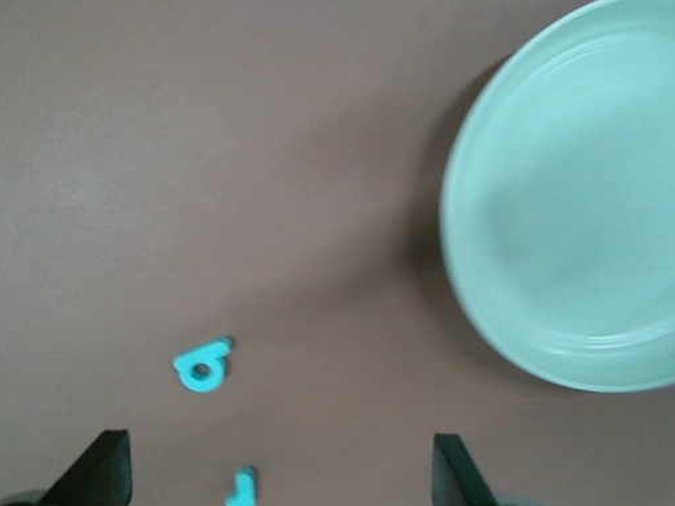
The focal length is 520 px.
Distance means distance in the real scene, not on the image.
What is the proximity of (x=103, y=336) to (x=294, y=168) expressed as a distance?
0.466ft

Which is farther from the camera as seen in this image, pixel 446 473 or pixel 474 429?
pixel 474 429

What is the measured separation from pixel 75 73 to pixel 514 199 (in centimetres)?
23.2

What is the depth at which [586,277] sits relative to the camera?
28.4cm

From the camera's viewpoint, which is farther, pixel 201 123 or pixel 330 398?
pixel 330 398

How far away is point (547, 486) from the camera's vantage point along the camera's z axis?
318 millimetres

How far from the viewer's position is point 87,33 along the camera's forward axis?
24.7cm

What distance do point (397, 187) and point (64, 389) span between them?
0.220 metres

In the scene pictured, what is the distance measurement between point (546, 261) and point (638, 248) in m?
0.051

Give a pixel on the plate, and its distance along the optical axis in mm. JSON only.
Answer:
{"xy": [610, 189], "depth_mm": 275}

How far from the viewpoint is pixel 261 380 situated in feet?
0.960

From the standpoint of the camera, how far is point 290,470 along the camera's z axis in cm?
30.7

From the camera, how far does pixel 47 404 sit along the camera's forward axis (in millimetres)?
289

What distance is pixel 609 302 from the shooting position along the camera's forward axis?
0.945 feet

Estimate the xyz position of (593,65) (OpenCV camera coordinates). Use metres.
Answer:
(0.126, -0.093, 0.258)

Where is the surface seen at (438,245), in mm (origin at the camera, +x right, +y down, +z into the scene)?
(54, -4, 280)

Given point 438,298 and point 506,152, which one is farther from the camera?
point 438,298

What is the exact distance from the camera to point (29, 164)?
0.259m
